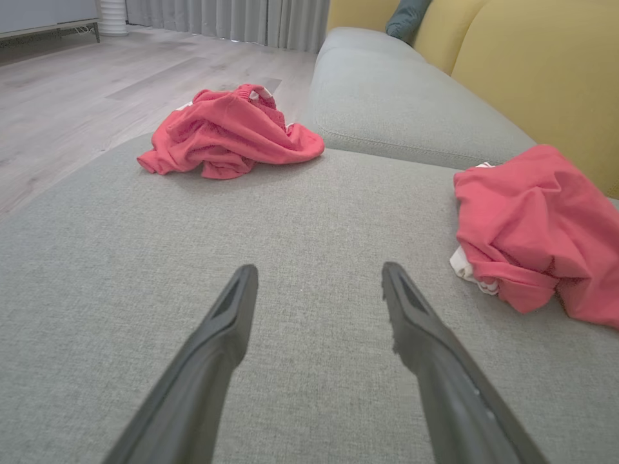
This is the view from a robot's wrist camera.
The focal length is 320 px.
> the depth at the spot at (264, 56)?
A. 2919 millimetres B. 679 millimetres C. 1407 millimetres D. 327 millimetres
A. 2919 millimetres
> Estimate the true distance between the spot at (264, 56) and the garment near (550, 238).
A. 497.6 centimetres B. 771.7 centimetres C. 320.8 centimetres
C. 320.8 centimetres
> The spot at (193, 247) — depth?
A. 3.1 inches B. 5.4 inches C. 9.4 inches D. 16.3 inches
C. 9.4 inches
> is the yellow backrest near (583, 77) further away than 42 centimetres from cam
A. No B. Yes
B. Yes
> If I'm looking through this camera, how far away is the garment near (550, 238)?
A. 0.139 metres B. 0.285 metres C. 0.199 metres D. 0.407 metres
C. 0.199 metres
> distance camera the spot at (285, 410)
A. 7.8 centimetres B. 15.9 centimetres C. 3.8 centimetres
B. 15.9 centimetres
